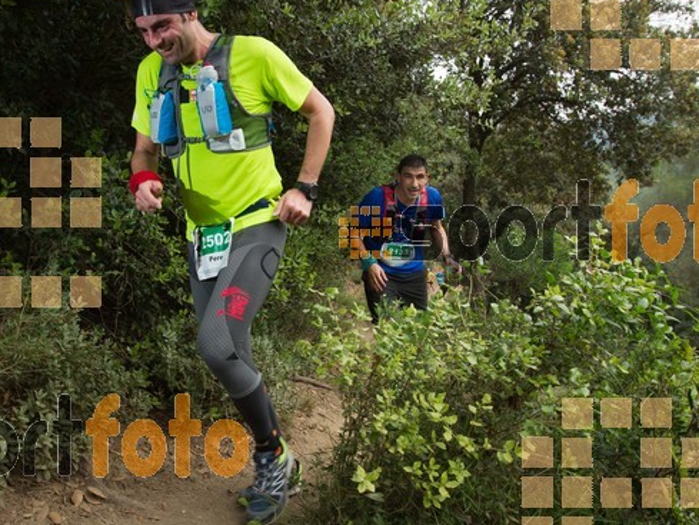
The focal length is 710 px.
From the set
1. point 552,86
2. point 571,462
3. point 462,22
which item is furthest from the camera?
point 552,86

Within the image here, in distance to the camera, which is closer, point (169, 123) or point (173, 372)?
point (169, 123)

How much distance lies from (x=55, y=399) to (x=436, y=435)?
2.19 meters

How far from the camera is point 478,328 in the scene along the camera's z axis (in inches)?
157

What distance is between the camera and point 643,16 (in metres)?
16.6

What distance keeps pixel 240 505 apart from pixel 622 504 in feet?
6.71

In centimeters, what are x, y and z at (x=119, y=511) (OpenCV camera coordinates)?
(-132, 142, 398)

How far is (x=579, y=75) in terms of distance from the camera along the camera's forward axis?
17.1 m

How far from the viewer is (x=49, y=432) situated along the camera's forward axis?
3926 mm

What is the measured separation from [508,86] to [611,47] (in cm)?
239

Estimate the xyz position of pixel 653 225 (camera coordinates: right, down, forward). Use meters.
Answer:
(2.59, -0.32, 6.46)

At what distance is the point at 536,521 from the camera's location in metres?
3.08

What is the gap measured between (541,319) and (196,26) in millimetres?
2234

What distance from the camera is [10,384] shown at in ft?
12.9

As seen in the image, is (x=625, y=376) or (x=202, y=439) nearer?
(x=625, y=376)

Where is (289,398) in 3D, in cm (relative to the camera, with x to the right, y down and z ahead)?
(-47, 105, 549)

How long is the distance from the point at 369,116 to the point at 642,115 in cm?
1186

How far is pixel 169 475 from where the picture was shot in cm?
444

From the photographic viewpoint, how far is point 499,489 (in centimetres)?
324

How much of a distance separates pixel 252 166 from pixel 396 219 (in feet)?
8.81

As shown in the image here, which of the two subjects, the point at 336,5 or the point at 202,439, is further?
the point at 336,5

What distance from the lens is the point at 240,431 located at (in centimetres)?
499

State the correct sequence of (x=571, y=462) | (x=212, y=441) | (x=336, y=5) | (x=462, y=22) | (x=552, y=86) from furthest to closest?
(x=552, y=86) > (x=462, y=22) > (x=336, y=5) > (x=212, y=441) > (x=571, y=462)
